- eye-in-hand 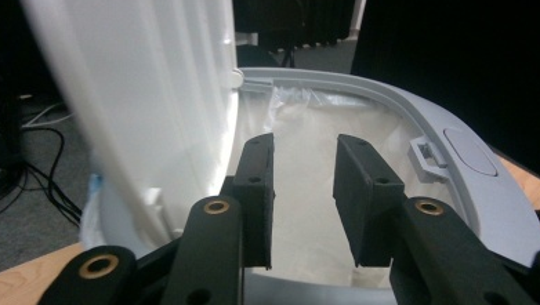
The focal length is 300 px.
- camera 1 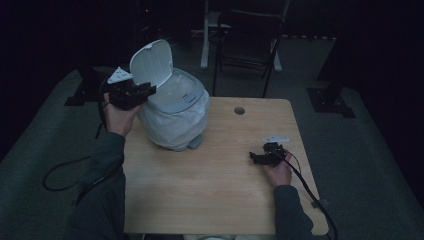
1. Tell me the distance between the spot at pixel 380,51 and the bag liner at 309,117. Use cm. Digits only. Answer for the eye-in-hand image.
133.3
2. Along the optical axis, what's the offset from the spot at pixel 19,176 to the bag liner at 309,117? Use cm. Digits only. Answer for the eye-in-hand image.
-106.1
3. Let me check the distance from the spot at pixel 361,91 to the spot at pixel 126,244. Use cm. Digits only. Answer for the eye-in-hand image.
19.6
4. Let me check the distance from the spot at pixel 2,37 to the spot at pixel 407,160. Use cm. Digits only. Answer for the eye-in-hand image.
186.3
